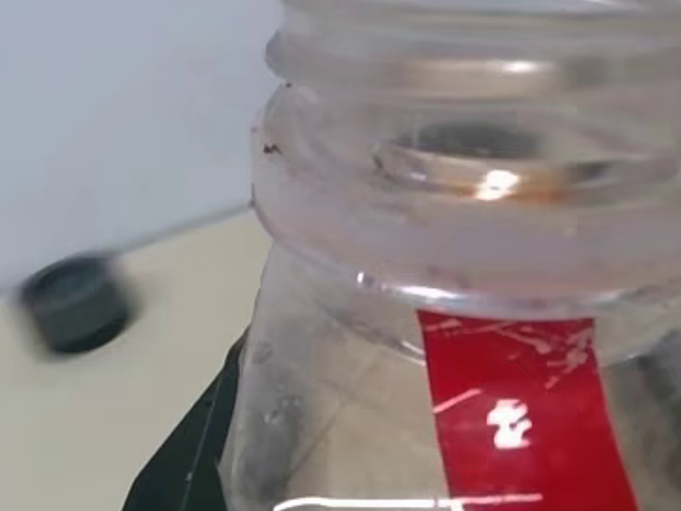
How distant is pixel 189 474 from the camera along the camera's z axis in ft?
0.23

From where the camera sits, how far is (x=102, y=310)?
42.9 centimetres

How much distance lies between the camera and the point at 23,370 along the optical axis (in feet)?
1.45

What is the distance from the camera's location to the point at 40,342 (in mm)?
427

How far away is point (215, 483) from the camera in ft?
0.22
